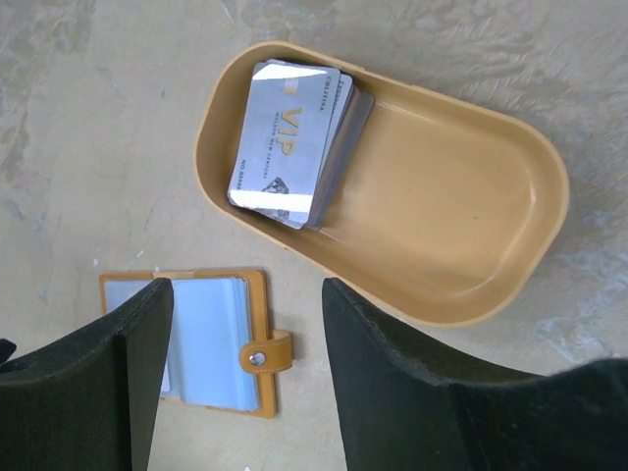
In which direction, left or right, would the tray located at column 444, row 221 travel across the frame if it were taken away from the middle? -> Right.
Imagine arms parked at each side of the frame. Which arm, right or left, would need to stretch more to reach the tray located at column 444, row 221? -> Left.
